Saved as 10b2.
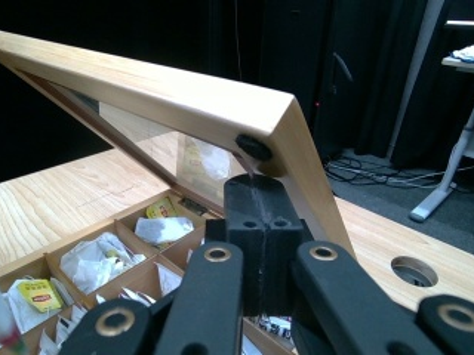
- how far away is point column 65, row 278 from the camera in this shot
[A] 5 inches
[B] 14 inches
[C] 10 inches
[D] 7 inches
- C
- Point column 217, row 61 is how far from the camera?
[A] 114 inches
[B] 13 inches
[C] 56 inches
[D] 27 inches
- C
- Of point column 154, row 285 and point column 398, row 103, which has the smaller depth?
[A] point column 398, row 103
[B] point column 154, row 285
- B
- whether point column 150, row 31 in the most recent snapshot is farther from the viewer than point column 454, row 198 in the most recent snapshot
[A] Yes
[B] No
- B
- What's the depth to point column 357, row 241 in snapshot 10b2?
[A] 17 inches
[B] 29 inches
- A
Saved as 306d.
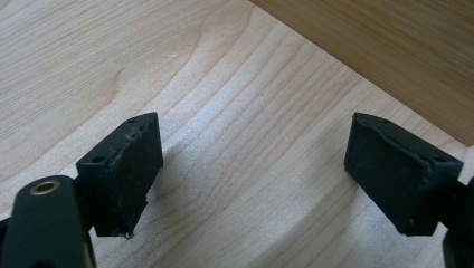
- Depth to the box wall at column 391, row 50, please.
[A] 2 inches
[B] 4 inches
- B
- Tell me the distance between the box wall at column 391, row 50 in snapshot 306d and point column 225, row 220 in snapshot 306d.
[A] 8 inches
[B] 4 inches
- B
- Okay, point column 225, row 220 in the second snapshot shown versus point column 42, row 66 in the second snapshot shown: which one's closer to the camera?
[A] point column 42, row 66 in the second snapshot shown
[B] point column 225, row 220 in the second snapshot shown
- B
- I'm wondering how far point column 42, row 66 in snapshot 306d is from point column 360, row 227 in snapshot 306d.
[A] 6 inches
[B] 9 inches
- A
